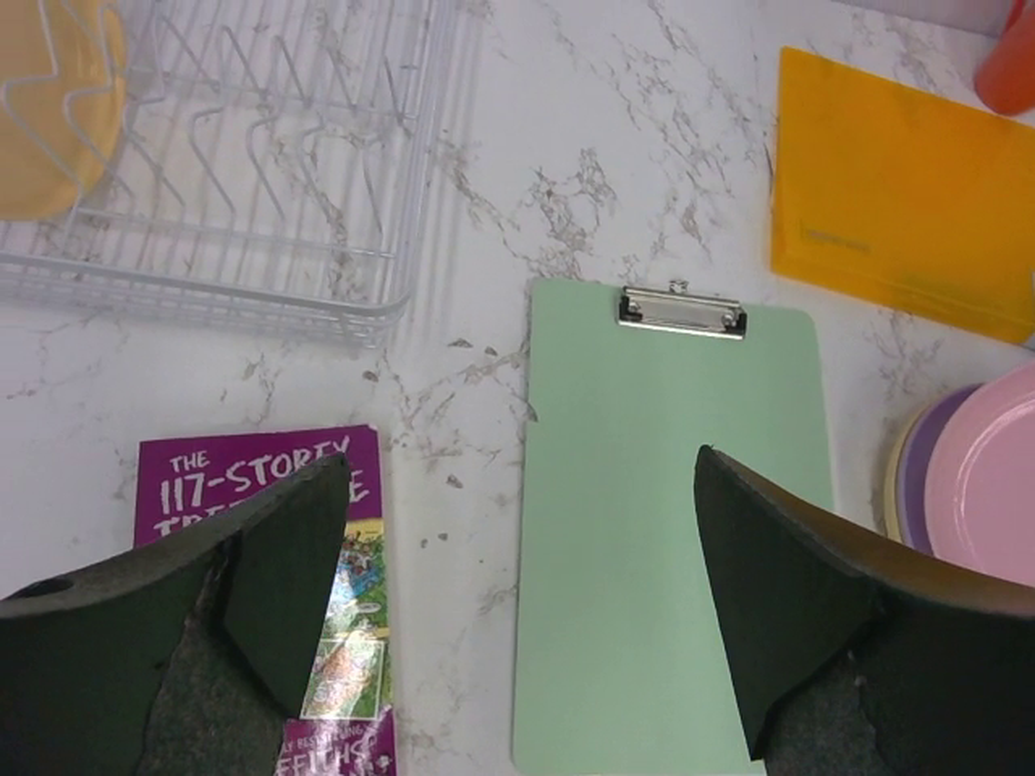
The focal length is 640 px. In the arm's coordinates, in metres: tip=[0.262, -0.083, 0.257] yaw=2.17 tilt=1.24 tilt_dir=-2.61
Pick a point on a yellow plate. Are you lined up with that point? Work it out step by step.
Yellow plate: pixel (88, 96)
Where the gripper would land if lowered vertically: (443, 563)
Error right in the image: about -0.233 m
Error up in the image: about 0.268 m
Image right, in the arm's axes = (cos(yaw), sin(yaw)) = (cos(2.17), sin(2.17)) = (-0.564, 0.826)
Image up, in the arm's axes = (-sin(yaw), cos(yaw)) = (-0.826, -0.564)
Move = error right * image right + error up * image up = -0.233 * (-0.564, 0.826) + 0.268 * (-0.826, -0.564) = (-0.090, -0.344) m
New position = tip + move = (0.262, -0.083) + (-0.090, -0.344) = (0.172, -0.427) m
Distance to move = sqrt((-0.090)^2 + (-0.344)^2) = 0.356 m
Lined up (within 0.02 m)? 0.356 >= 0.02, so no
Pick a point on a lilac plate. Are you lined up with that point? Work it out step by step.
Lilac plate: pixel (914, 461)
Where the gripper would land if lowered vertically: (443, 563)
Error right in the image: about 0.306 m
Error up in the image: about 0.067 m
Image right, in the arm's axes = (cos(yaw), sin(yaw)) = (cos(2.17), sin(2.17)) = (-0.564, 0.826)
Image up, in the arm's axes = (-sin(yaw), cos(yaw)) = (-0.826, -0.564)
Move = error right * image right + error up * image up = 0.306 * (-0.564, 0.826) + 0.067 * (-0.826, -0.564) = (-0.228, 0.215) m
New position = tip + move = (0.262, -0.083) + (-0.228, 0.215) = (0.034, 0.132) m
Distance to move = sqrt((-0.228)^2 + 0.215^2) = 0.313 m
Lined up (within 0.02 m)? 0.313 >= 0.02, so no
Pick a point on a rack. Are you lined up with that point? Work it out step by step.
Rack: pixel (256, 201)
Where the gripper would land if lowered vertically: (443, 563)
Error right in the image: about -0.137 m
Error up in the image: about 0.232 m
Image right, in the arm's axes = (cos(yaw), sin(yaw)) = (cos(2.17), sin(2.17)) = (-0.564, 0.826)
Image up, in the arm's axes = (-sin(yaw), cos(yaw)) = (-0.826, -0.564)
Move = error right * image right + error up * image up = -0.137 * (-0.564, 0.826) + 0.232 * (-0.826, -0.564) = (-0.114, -0.244) m
New position = tip + move = (0.262, -0.083) + (-0.114, -0.244) = (0.148, -0.327) m
Distance to move = sqrt((-0.114)^2 + (-0.244)^2) = 0.269 m
Lined up (within 0.02 m)? 0.269 >= 0.02, so no
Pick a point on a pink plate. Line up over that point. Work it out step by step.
Pink plate: pixel (979, 492)
Where the gripper would land if lowered vertically: (443, 563)
Error right in the image: about 0.372 m
Error up in the image: about 0.052 m
Image right, in the arm's axes = (cos(yaw), sin(yaw)) = (cos(2.17), sin(2.17)) = (-0.564, 0.826)
Image up, in the arm's axes = (-sin(yaw), cos(yaw)) = (-0.826, -0.564)
Move = error right * image right + error up * image up = 0.372 * (-0.564, 0.826) + 0.052 * (-0.826, -0.564) = (-0.253, 0.278) m
New position = tip + move = (0.262, -0.083) + (-0.253, 0.278) = (0.009, 0.195) m
Distance to move = sqrt((-0.253)^2 + 0.278^2) = 0.376 m
Already lined up (within 0.02 m)? 0.376 >= 0.02, so no
